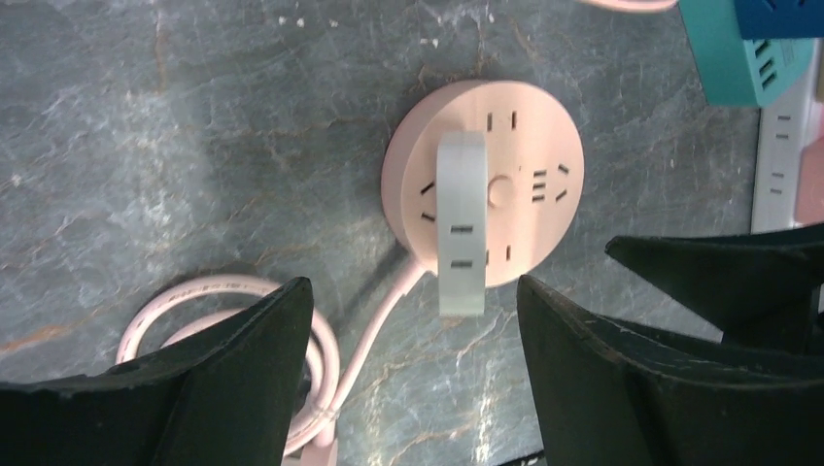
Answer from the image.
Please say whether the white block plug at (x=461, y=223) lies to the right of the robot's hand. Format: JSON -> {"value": true}
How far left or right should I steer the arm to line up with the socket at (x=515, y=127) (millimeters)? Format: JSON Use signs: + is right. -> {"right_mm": 47}
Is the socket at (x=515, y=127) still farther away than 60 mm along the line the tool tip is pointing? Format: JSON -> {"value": true}
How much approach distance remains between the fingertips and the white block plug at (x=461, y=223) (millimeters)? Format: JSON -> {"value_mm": 10}
